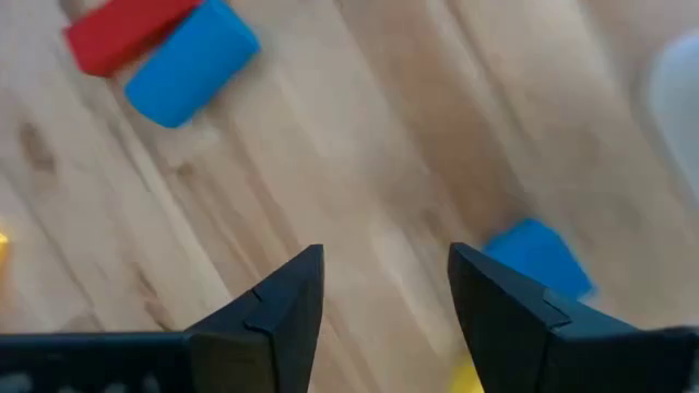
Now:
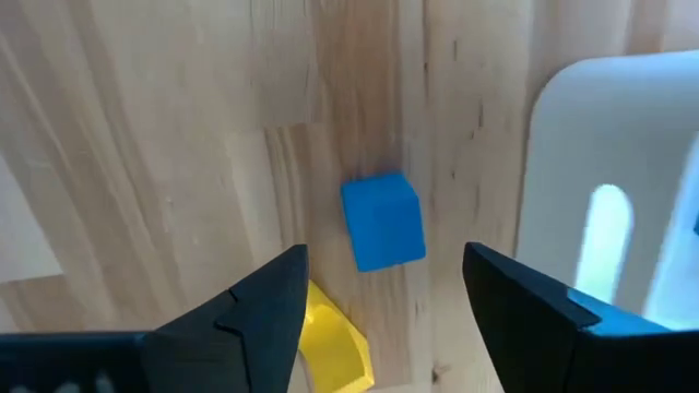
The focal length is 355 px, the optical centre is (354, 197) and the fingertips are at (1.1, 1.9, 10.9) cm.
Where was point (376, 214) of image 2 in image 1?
[522, 261]
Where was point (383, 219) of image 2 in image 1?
[531, 264]
